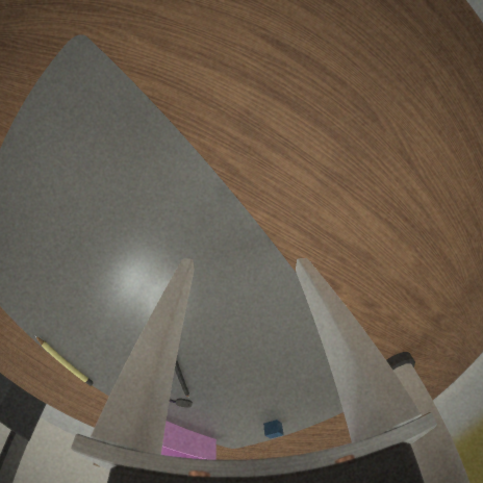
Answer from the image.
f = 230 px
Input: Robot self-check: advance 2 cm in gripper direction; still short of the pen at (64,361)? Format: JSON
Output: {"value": true}
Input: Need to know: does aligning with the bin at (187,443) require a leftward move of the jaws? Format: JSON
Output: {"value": true}
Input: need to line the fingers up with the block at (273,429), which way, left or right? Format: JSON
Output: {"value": "right"}
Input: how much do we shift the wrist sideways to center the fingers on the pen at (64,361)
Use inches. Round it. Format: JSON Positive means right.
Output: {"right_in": -11}
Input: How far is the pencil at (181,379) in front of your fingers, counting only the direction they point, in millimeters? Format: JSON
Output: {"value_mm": 34}
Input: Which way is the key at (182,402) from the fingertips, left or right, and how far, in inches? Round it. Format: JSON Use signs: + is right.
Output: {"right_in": -3}
